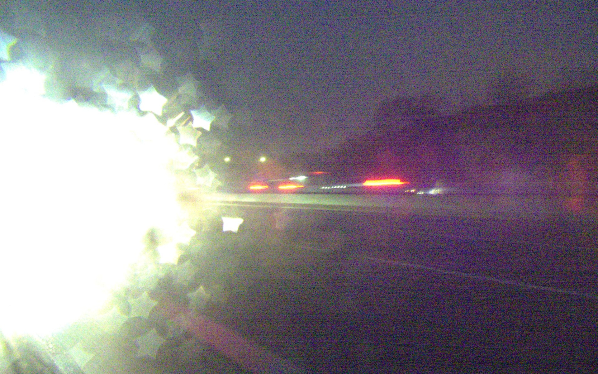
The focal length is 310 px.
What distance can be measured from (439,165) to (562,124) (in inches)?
562

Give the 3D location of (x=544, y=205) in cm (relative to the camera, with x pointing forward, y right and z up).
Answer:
(1128, 909, -68)

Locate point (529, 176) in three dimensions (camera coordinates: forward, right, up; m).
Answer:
(34.01, 25.77, 1.03)

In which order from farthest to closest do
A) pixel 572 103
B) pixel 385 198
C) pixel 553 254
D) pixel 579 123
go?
pixel 579 123 > pixel 572 103 > pixel 385 198 > pixel 553 254

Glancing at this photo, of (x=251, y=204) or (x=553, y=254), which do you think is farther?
(x=251, y=204)

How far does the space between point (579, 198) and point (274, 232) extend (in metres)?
10.5

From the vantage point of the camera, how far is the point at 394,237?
8.44 m

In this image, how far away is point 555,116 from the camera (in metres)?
38.6

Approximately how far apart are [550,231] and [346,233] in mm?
5941

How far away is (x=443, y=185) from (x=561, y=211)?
5.01 m

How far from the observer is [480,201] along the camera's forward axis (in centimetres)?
1270

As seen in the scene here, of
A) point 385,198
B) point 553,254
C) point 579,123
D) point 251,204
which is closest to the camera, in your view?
point 553,254

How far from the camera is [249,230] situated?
10.5 metres

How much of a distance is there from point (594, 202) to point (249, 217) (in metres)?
13.3

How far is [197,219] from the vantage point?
1479 centimetres

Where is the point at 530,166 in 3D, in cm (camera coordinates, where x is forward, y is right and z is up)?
(3438, 2608, 210)

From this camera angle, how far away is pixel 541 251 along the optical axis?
20.8ft

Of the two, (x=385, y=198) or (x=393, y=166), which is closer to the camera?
(x=385, y=198)

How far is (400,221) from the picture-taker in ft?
40.0

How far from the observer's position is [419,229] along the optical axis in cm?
998

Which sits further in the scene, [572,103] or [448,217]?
[572,103]

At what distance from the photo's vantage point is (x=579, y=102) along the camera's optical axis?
1444 inches

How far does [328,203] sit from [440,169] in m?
32.7
